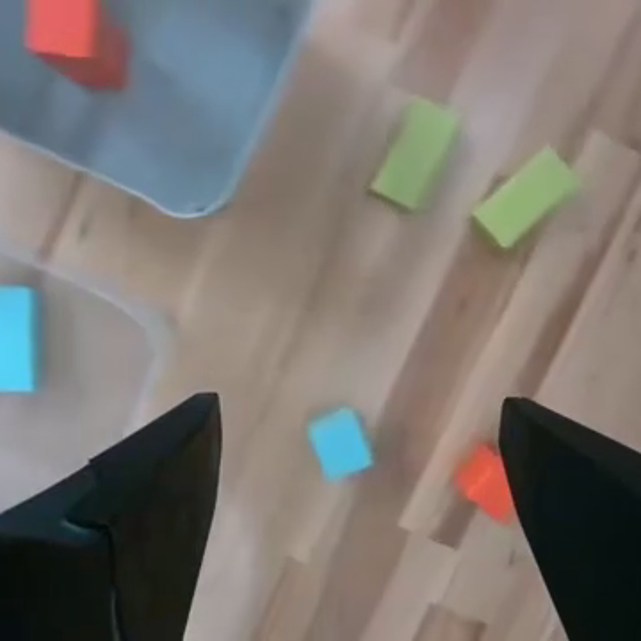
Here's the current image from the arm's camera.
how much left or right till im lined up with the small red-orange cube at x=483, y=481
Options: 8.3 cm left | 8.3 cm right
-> 8.3 cm right
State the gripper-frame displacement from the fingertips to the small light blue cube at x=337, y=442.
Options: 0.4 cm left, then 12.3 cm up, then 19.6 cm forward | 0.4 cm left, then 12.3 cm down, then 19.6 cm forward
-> 0.4 cm left, then 12.3 cm down, then 19.6 cm forward
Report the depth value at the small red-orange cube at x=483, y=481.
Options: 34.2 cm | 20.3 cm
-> 34.2 cm
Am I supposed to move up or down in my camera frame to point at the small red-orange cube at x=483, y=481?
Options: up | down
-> down
